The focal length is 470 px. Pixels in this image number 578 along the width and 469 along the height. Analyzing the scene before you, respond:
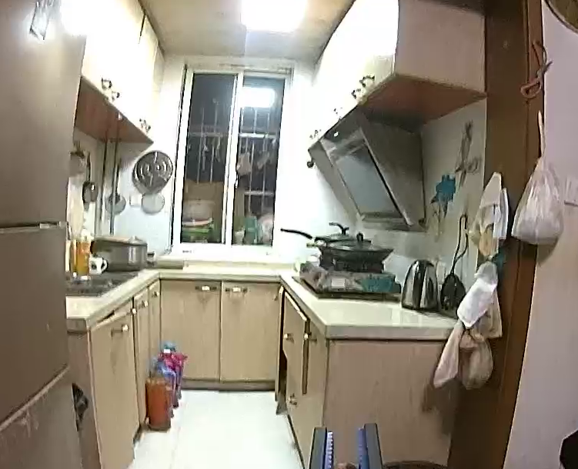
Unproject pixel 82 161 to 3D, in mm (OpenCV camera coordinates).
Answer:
(-1279, -491, 2741)

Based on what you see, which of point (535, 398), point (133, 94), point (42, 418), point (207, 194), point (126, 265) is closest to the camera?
point (42, 418)

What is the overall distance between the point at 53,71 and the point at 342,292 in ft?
5.19

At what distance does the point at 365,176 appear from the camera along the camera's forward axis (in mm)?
2449

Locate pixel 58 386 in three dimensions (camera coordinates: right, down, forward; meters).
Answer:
(-0.549, 0.330, 0.979)

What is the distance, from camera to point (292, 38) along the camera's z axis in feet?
9.70

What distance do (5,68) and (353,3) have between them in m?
1.98

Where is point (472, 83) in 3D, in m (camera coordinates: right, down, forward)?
(0.639, -0.569, 1.572)

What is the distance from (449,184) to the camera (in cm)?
192.4

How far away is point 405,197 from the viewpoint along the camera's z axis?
2.17 meters

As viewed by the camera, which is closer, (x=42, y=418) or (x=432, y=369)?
(x=42, y=418)

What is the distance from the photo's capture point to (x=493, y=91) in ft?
4.95

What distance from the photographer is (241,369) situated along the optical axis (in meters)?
2.98

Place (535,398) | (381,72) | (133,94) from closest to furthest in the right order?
(535,398) → (381,72) → (133,94)

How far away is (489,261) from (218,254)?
2.30 m

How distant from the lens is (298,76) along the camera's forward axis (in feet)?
11.32

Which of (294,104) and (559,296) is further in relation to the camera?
(294,104)

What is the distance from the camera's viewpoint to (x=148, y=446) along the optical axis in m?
2.12

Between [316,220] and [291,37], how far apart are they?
1.30 m

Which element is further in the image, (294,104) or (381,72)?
(294,104)

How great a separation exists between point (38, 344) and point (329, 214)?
259.2cm

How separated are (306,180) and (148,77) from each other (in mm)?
1347

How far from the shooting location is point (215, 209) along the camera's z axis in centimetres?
349.5
